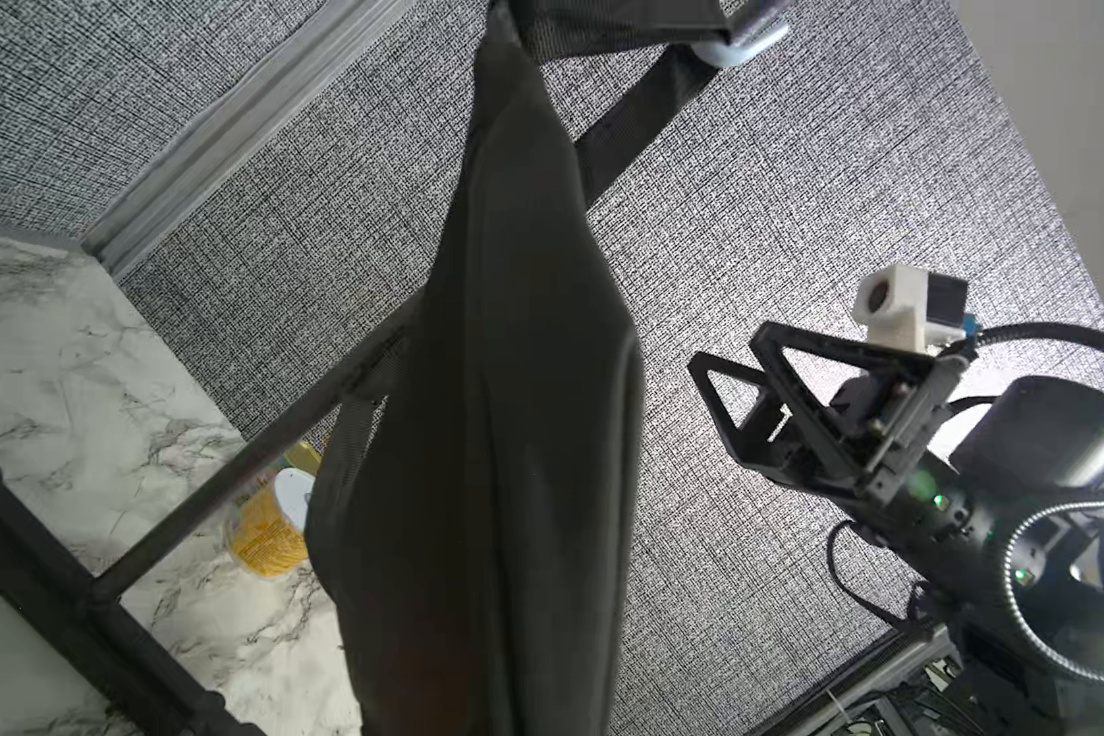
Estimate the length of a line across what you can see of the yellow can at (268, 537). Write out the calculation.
True span ≈ 8.4 cm
Edges: (265, 577), (274, 477)
Apparent span = sqrt((274 - 265)^2 + (577 - 477)^2) = 100 px
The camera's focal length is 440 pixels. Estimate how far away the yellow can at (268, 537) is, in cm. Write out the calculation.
Depth = focal length * true span / apparent span = 440 * 8.4 / 100 = 37.0 cm
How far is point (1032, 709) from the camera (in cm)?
27.0
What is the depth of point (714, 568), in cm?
59.6
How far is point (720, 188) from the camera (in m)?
0.526
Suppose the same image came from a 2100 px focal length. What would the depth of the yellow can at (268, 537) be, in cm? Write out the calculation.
Depth = focal length * true span / apparent span = 2100 * 8.4 / 100 = 176.4 cm
